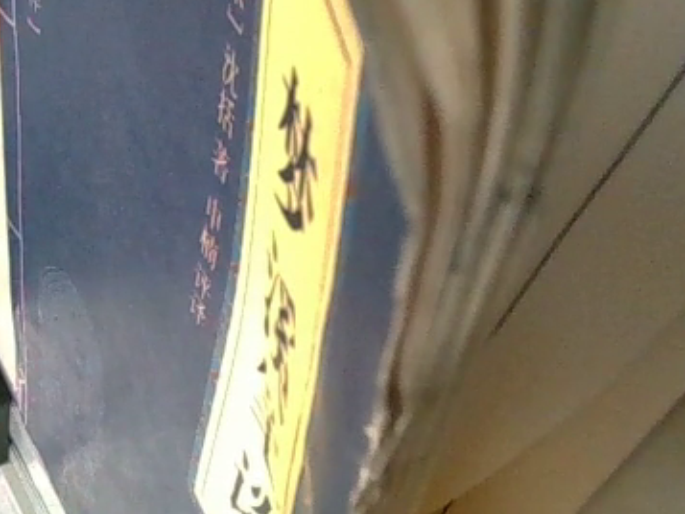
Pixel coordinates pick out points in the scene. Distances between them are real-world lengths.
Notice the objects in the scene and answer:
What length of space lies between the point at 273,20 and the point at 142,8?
0.031 m

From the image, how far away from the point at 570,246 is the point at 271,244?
0.100 ft

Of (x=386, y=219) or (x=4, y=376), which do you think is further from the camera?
(x=4, y=376)

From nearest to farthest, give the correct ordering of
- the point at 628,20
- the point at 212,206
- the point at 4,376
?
the point at 628,20, the point at 212,206, the point at 4,376

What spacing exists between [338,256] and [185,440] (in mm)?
65

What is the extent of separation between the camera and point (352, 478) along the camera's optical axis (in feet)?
0.221

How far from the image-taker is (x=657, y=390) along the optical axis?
0.065 meters

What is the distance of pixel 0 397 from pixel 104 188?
0.560ft

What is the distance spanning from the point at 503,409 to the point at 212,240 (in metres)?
0.041

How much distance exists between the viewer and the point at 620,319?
0.217ft

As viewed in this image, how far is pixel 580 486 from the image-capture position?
74mm

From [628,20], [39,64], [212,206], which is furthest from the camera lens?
[39,64]

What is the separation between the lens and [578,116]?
59 millimetres

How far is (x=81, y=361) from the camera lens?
0.507 feet

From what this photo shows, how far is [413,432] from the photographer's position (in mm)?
63

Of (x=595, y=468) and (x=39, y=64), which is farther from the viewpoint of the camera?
(x=39, y=64)

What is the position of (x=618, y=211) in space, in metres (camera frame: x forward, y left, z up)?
(0.063, -0.023, 0.004)

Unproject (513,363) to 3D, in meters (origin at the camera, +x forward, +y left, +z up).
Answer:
(0.074, -0.017, -0.010)

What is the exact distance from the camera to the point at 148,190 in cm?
10.7

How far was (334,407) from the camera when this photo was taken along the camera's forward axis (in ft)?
0.231

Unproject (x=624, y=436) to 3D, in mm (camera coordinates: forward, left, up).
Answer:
(69, -26, -16)

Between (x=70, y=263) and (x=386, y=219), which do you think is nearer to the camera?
(x=386, y=219)
